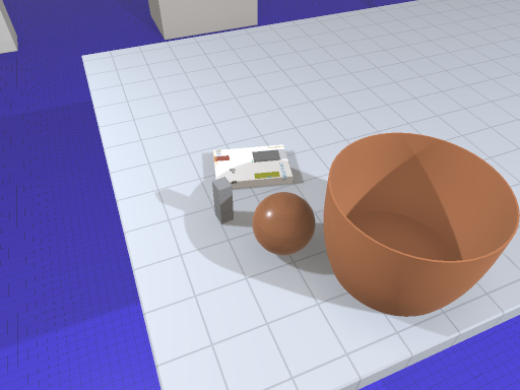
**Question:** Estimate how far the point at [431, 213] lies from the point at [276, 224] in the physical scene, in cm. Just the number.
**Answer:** 18.9

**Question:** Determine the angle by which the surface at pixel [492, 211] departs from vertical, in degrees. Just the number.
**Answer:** 3

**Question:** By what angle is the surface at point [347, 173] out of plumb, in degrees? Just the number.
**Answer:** 3

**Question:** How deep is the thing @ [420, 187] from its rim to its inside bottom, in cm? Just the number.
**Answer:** 10.5

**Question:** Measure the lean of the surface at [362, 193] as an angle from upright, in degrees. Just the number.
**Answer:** 12

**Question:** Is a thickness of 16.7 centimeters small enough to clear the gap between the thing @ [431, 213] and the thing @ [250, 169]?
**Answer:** no

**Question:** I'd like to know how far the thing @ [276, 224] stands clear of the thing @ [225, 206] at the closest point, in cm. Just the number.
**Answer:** 3.2

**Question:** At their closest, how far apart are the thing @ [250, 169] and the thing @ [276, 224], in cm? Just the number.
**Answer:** 6.3

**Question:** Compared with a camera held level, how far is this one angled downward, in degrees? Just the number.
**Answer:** 45

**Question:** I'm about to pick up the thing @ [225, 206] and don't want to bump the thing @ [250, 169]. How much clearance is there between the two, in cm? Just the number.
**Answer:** 3.6

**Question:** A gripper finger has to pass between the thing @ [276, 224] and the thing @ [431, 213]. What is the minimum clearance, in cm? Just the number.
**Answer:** 0.9

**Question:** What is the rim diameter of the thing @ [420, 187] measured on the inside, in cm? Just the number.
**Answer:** 16.0

